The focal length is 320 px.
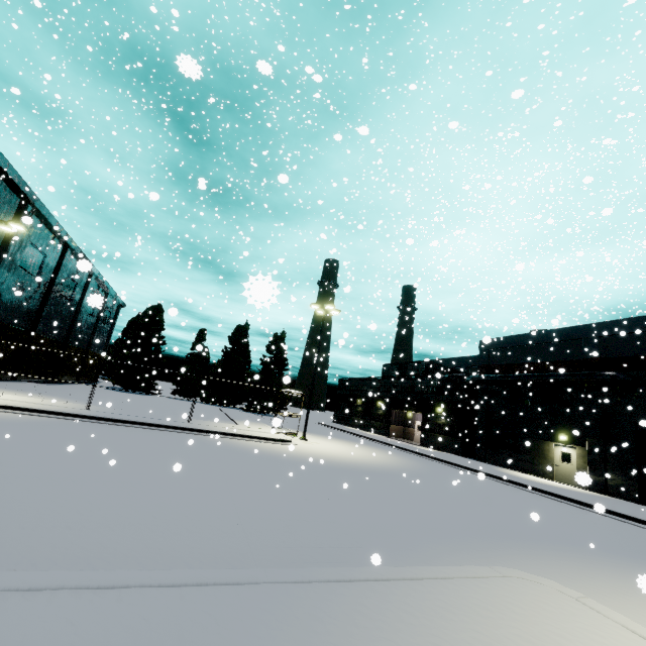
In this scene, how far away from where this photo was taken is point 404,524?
849cm

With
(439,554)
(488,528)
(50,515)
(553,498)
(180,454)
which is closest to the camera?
(50,515)

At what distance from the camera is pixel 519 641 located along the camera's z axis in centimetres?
394

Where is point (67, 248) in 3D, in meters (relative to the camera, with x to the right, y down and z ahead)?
(-28.96, -8.40, 36.56)

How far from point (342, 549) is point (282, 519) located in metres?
1.72

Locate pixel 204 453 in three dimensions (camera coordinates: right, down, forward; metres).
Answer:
(-4.87, 5.36, 13.25)

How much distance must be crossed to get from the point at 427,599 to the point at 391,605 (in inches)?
26.2

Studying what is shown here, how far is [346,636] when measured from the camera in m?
3.52

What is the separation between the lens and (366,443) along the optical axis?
29359mm

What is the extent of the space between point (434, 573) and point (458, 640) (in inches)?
62.1

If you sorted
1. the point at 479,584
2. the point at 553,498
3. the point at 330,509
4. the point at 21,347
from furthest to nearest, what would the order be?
the point at 21,347
the point at 553,498
the point at 330,509
the point at 479,584

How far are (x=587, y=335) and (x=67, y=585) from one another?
28836mm

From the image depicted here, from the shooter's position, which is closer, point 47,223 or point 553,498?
point 553,498

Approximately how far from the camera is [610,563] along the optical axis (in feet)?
26.6

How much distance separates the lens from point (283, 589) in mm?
4199

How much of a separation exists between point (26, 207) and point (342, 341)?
113 feet

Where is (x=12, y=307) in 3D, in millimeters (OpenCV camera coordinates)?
(-28903, -1457, 30078)

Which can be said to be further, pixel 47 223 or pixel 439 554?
pixel 47 223

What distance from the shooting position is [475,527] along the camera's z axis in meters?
9.29

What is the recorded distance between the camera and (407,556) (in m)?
6.54

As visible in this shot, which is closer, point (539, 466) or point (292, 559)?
point (292, 559)

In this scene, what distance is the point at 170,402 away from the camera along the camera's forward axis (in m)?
39.3

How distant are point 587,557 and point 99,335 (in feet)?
222
